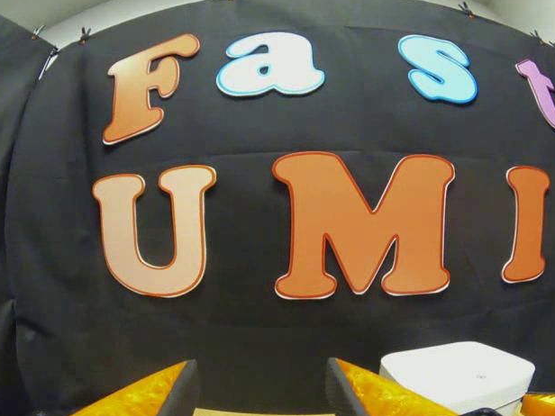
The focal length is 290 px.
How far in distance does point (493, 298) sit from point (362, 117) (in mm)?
501

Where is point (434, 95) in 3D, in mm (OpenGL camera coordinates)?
(335, 282, -511)

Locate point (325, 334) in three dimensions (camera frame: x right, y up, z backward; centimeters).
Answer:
(9.9, -28.2, -51.6)

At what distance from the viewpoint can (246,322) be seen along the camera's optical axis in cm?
53.4

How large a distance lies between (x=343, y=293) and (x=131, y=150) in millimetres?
593

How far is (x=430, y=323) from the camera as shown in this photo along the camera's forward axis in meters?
0.479

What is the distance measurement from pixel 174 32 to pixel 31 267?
81.2 centimetres

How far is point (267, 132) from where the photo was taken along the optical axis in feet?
1.856

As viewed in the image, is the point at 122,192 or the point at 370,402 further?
the point at 122,192

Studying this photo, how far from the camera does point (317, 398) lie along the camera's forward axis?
49.6 cm

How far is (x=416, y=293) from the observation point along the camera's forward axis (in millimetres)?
489

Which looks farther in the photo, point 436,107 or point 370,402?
point 436,107

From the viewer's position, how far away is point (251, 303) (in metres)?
0.538

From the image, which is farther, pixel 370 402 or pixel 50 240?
pixel 50 240

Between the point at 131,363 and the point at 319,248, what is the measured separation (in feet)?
1.820

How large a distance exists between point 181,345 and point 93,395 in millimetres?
393

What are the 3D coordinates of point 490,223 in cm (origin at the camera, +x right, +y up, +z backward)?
(43.4, -2.0, -47.1)

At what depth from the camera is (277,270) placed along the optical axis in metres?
0.538

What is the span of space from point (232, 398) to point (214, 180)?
552mm

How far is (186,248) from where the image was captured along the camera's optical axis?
561 millimetres

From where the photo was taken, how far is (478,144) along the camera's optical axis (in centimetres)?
49.8
